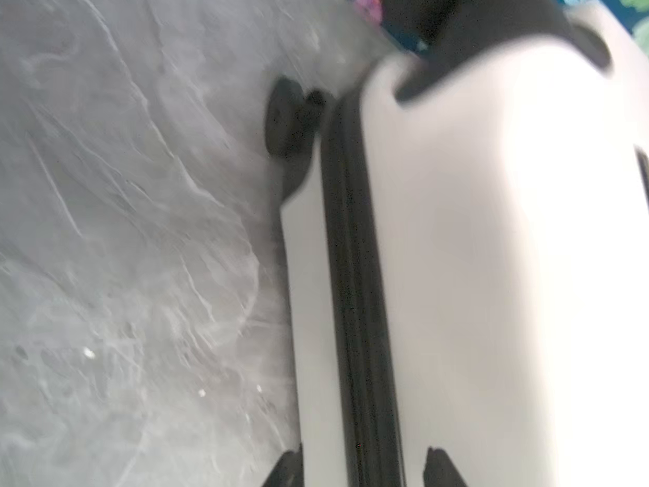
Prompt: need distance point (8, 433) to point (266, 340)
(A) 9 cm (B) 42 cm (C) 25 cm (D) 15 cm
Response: (D)

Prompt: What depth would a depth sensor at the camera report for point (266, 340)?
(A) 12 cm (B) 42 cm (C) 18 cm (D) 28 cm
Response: (D)

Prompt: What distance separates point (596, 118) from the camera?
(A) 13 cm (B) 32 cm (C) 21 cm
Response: (A)

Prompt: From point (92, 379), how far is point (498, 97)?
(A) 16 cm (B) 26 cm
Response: (B)

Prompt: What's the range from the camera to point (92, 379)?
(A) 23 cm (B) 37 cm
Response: (A)

